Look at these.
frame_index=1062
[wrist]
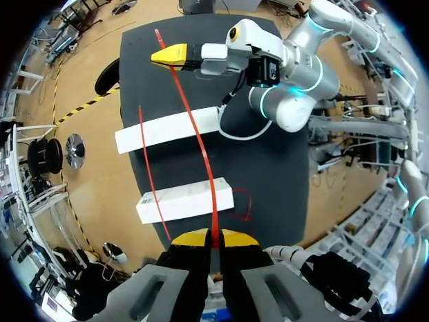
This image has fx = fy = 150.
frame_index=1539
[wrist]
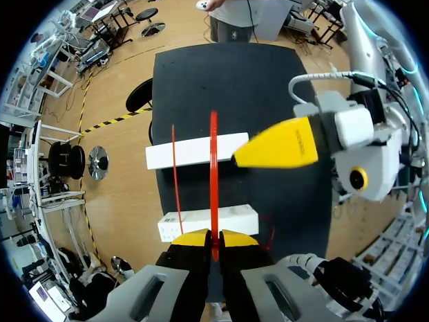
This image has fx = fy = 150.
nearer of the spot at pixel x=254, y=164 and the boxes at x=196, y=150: the spot at pixel x=254, y=164
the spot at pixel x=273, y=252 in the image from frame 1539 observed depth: 46 cm
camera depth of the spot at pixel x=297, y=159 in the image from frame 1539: 7 cm
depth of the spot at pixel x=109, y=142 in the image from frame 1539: 127 cm
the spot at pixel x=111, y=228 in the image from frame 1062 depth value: 121 cm
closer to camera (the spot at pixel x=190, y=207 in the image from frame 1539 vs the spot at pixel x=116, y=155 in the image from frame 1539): the spot at pixel x=190, y=207 in the image from frame 1539
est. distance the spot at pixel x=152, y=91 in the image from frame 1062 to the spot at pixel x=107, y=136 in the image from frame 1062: 103 cm
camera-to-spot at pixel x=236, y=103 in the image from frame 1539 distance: 49 cm
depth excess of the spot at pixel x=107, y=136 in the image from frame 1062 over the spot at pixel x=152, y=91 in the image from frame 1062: 67 cm
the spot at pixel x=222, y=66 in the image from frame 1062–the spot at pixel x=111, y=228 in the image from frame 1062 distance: 180 cm
